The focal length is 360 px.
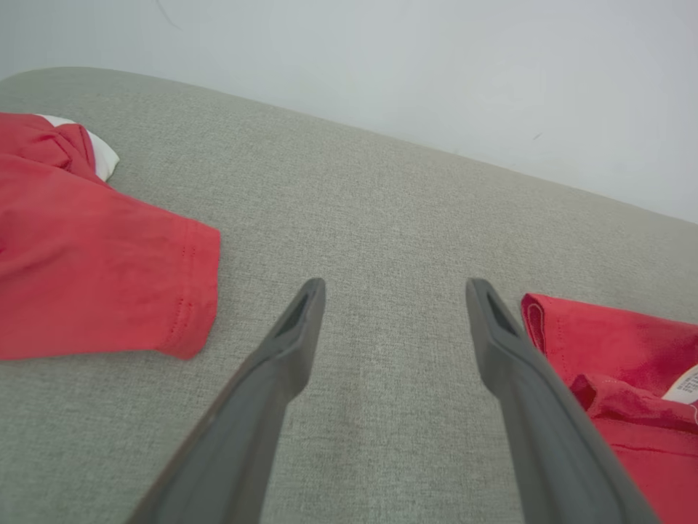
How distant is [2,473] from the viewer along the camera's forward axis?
14.6 cm

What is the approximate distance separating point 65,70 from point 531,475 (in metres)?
0.511

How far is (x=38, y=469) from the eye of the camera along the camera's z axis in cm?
14.9

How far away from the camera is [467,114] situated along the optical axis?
533mm

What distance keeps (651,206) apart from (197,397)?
810 millimetres

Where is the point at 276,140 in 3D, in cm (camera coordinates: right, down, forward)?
(-6.5, -11.1, 32.9)

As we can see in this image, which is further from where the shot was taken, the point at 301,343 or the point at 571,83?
the point at 571,83

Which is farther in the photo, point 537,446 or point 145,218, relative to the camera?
point 145,218

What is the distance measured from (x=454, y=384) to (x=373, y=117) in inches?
18.12

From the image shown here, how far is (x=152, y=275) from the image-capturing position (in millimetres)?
175

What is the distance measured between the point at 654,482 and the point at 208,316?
0.822 ft

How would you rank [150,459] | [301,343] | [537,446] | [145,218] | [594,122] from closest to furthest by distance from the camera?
[537,446] < [301,343] < [150,459] < [145,218] < [594,122]

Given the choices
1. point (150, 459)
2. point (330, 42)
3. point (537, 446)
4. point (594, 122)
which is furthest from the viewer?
point (594, 122)

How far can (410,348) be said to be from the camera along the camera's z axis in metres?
0.205

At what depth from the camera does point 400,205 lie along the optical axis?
0.960ft

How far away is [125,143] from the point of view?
28.4 centimetres

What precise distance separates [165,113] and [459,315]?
0.304 metres

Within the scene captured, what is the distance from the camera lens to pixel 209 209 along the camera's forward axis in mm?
248

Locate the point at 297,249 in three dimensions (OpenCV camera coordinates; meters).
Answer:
(-0.034, -0.008, 0.238)

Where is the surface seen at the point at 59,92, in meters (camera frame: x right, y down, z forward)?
(-0.259, -0.152, 0.332)

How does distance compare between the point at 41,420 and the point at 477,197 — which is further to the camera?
the point at 477,197

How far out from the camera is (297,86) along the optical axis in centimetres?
52.6

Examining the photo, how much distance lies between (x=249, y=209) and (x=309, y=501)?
177 millimetres
